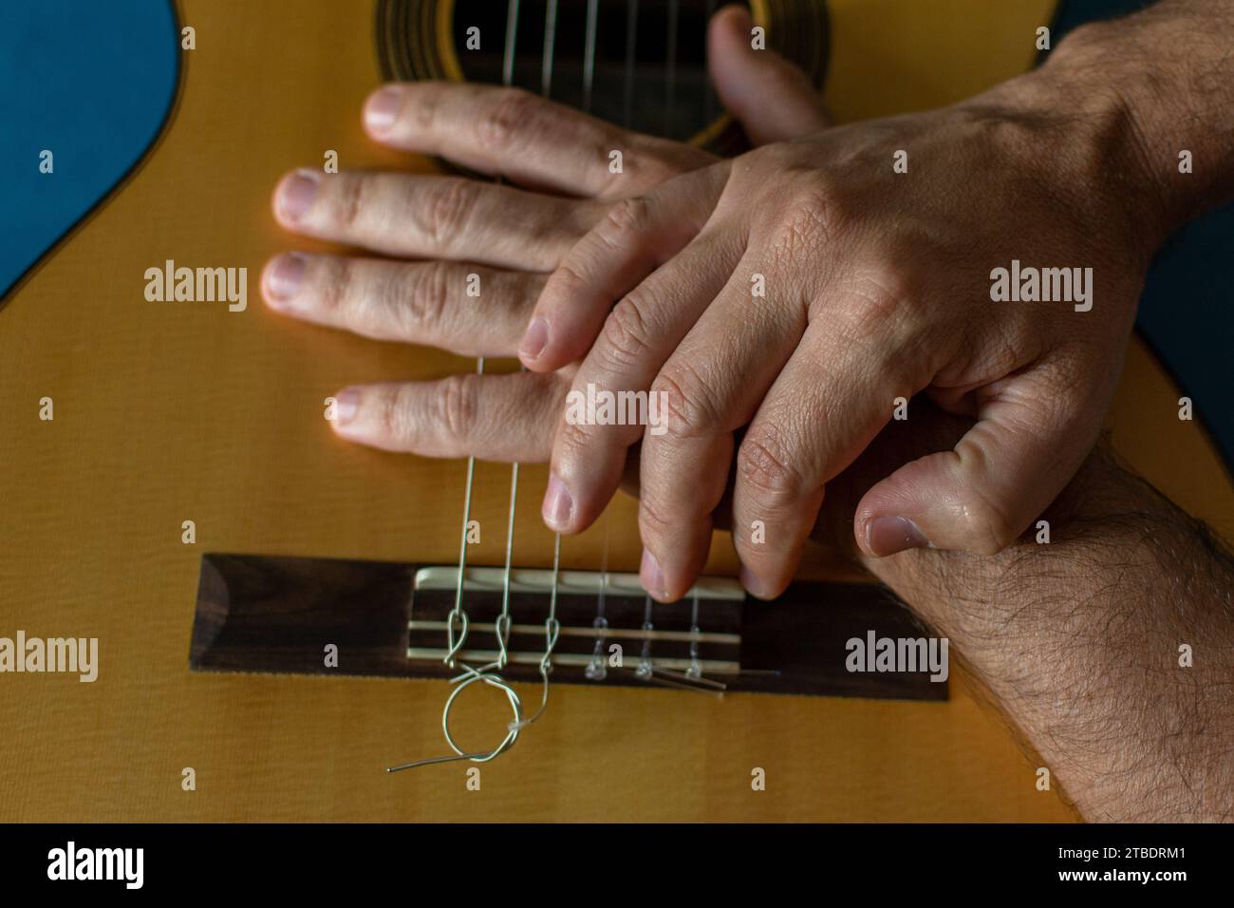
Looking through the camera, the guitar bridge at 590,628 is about 388 mm away.
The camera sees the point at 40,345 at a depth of 405 mm.
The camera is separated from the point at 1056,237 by 374 mm.
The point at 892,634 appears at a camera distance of 393 mm.
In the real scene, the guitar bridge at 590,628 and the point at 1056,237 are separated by 149 mm, point to point.
